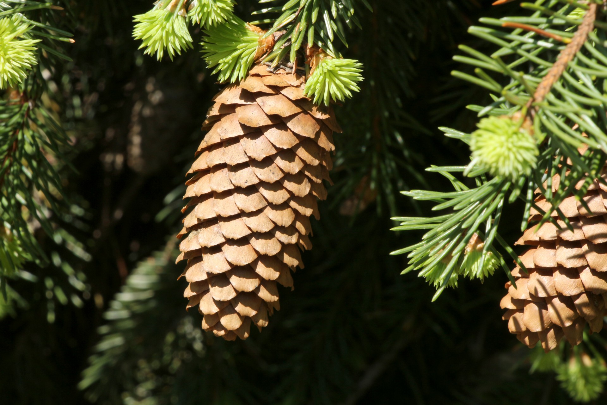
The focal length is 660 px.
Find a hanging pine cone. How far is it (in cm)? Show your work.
Pixel: (252, 198)
Endpoints: (221, 334), (281, 70)
Apparent size = √((281 − 221)² + (334 − 70)²) = 271 px
Actual size ≈ 11.1 cm
Depth = focal length × actual size / apparent size = 660 × 11.1 / 271 = 27.0 cm
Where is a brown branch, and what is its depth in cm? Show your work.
Pixel: (565, 56)
Endpoints: (530, 110), (595, 3)
Apparent size = √((595 − 530)² + (110 − 3)²) = 125 px
Actual size ≈ 4.3 cm
Depth = focal length × actual size / apparent size = 660 × 4.3 / 125 = 22.7 cm
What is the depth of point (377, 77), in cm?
36.0
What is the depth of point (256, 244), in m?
0.265
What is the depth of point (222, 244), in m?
0.269
